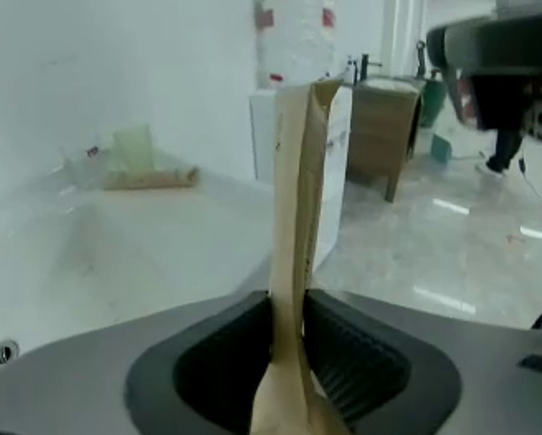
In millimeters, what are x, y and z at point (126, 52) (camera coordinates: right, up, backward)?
(-351, 375, -462)

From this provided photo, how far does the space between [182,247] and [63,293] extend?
11.33 inches

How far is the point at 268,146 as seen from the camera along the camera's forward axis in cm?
92.5

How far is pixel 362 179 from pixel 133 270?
1865 mm

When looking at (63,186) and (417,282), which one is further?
(417,282)

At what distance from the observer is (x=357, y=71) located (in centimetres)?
145.8

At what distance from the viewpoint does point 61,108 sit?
1.345 feet

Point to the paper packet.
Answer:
[296,187]

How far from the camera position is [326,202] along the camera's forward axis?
103.1cm

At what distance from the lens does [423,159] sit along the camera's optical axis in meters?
2.173

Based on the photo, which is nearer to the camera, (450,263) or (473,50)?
(473,50)

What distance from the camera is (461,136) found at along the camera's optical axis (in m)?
2.600

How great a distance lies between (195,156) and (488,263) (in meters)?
1.658

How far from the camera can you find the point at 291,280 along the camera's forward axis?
10.7cm

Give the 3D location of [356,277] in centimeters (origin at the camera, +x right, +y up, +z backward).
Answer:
(42.7, -31.1, -123.3)

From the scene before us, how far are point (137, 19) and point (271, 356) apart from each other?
0.697 metres

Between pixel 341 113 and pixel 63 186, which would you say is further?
pixel 341 113

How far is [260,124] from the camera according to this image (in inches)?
34.94
